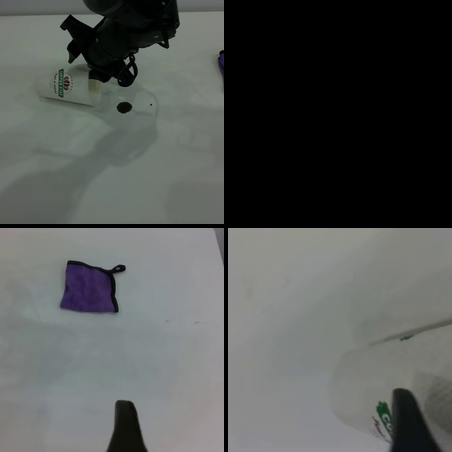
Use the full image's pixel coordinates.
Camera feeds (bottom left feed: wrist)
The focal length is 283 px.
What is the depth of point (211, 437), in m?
0.458
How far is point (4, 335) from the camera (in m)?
0.536
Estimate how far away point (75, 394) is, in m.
0.485
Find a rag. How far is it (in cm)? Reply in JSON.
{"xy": [88, 288], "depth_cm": 58.1}
